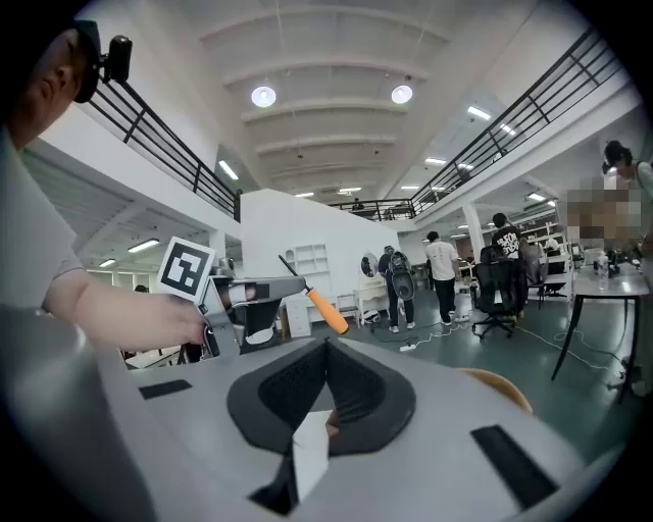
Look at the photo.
what is distance between the screwdriver at <329, 311> and pixel <380, 209>
Approximately 6.41 m.
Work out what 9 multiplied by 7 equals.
9 multiplied by 7 equals 63.
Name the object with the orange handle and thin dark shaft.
A screwdriver
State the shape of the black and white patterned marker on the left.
The marker is square.
If I'm looking through this camera, how far away is pixel <247, 235>?
About 3.49 m from the camera.
Determine whether the screwdriver at <329, 311> is located at a distance greater than 0.51 m from the camera.
no
From pixel <371, 160>, how far is pixel <254, 229>?
roughly 6.14 m
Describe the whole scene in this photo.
A wide fisheye view shows a large indoor workspace with a white ceiling, upper-level railings and a dark green floor. In the foreground a person at the left holds a gripper device with a black and white marker on it, near a tool with an orange handle. Several people are standing farther back among chairs, tables and shelves.
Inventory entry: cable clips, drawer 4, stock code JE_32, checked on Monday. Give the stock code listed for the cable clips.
JE_32
